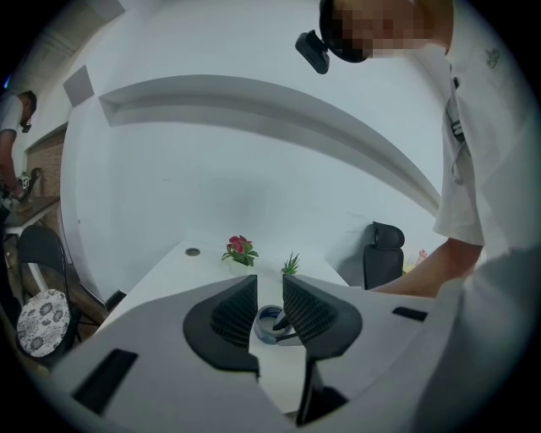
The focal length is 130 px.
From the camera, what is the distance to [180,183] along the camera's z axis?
0.506m

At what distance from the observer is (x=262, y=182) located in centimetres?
55.1

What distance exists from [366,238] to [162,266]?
3.545ft

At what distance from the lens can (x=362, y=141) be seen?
20.67 inches

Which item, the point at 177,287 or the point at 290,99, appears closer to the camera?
the point at 177,287

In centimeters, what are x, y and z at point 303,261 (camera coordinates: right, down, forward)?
(17.7, 24.7, 64.5)

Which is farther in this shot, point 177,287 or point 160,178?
point 160,178

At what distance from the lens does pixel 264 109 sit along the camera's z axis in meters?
0.461

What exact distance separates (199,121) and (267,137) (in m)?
0.310

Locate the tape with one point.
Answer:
(268, 323)

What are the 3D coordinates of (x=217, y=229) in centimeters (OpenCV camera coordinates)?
(-25.4, 6.8, 58.5)

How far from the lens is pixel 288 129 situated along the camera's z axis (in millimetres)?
498

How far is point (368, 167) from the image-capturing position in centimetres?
58.8

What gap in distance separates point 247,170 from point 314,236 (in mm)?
472

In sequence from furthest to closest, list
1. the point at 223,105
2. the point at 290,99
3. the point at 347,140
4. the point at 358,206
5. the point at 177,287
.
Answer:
the point at 358,206 → the point at 347,140 → the point at 223,105 → the point at 290,99 → the point at 177,287

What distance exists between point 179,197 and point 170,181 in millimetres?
89

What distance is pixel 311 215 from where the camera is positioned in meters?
0.623

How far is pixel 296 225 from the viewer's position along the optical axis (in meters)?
0.628
